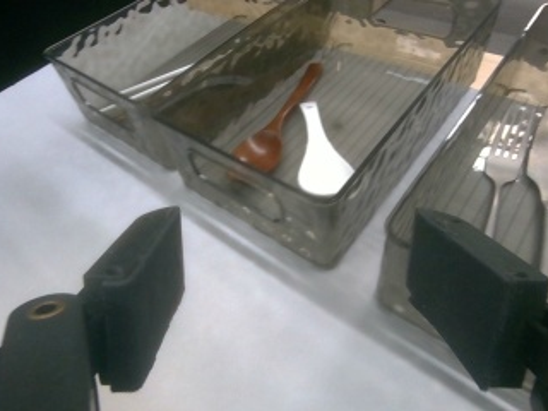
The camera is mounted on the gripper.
Which has the lower depth value, the white spoon located at (319, 158) or the point at (271, 33)? The white spoon located at (319, 158).
What's the distance to the point at (53, 196) from the camera position? Roughly 0.33 meters.
Need to know if the fork located at (502, 161) is further from the camera than the point at (279, 312). Yes.
The brown spoon located at (276, 129) — depth? Roughly 0.32 meters.
Who's farther from the camera here, the point at (278, 65) or the point at (327, 156)? The point at (278, 65).
Compute the depth of the point at (358, 77) in camera coordinates. Roughly 0.38 meters.
